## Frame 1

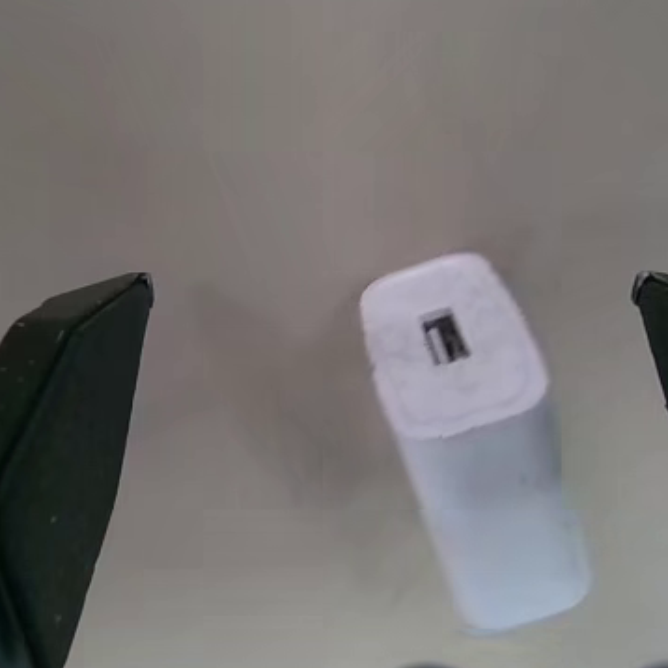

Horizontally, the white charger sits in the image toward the right.
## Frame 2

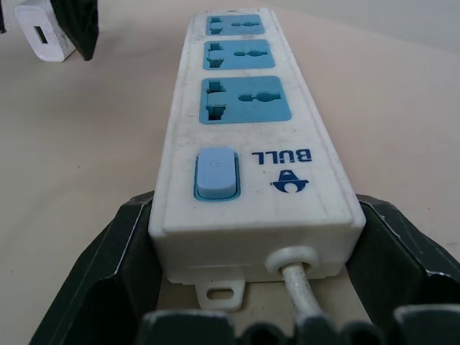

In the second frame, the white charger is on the left.
